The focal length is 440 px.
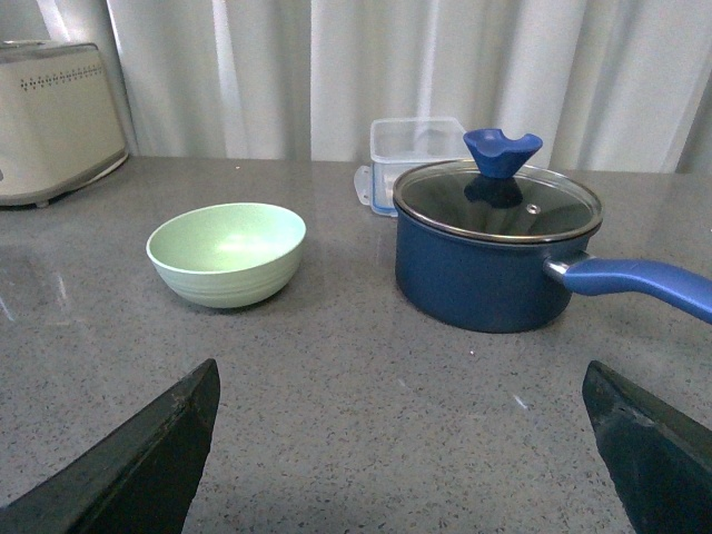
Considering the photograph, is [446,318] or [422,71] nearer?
[446,318]

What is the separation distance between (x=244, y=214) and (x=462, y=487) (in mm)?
305

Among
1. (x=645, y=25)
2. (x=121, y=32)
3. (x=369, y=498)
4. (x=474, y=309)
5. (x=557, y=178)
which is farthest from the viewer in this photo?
(x=121, y=32)

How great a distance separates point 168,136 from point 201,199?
22.0cm

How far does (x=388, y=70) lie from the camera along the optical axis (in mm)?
668

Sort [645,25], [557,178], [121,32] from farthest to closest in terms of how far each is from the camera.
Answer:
[121,32]
[645,25]
[557,178]

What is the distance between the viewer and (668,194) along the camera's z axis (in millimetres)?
614

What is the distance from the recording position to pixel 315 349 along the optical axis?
1.098 ft

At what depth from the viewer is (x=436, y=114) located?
0.680 metres

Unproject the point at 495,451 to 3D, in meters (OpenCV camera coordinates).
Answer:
(0.081, 0.104, 0.257)

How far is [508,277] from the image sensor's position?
316 mm

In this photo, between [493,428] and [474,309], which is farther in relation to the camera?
[474,309]

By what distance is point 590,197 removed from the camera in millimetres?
350

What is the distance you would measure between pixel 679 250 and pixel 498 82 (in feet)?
1.169

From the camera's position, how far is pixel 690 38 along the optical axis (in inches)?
23.62

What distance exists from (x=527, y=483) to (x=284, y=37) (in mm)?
663

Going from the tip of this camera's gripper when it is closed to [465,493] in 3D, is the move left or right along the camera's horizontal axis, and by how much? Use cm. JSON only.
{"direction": "right", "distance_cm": 5.0}

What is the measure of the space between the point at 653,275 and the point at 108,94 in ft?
2.467

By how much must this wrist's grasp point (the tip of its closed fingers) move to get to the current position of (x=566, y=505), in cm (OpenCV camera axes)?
(10.1, 9.9, 12.7)

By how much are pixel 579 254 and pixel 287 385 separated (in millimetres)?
227

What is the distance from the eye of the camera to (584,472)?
24.4 cm

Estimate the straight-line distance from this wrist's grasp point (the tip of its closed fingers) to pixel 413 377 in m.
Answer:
0.216

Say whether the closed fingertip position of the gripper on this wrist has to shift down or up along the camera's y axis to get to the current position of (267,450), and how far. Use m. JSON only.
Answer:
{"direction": "down", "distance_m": 0.082}

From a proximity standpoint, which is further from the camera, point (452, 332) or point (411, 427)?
point (452, 332)

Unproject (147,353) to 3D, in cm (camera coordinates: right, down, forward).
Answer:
(-15.8, 6.1, 33.4)

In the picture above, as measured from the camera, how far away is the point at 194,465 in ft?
0.286

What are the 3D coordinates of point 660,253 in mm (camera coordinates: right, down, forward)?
(328, -21, 474)
